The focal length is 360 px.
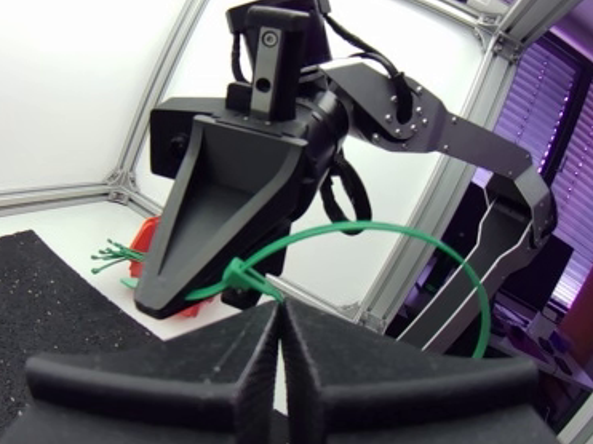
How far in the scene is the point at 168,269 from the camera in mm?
108

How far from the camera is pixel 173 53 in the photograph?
2.649ft

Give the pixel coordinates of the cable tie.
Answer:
(424, 237)

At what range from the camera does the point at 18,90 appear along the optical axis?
0.486 m

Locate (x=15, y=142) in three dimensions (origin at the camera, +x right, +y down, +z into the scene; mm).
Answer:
(-545, -150, 537)

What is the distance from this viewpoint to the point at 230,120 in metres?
0.141

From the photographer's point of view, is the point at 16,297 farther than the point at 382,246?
No

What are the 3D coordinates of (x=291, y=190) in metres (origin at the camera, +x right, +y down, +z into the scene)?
(-0.002, -0.012, 0.139)

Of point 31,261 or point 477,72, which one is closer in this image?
point 31,261

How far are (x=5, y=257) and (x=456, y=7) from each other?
3.270 ft

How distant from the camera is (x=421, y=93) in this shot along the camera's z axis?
249 millimetres

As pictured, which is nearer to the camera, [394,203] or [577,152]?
[394,203]

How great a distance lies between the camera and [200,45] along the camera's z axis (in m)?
0.817

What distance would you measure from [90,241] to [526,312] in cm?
203.1

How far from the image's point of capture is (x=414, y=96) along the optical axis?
0.799 ft

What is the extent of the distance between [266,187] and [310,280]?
0.732 metres

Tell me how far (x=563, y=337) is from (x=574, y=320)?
471 millimetres

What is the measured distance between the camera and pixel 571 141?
6.610 ft
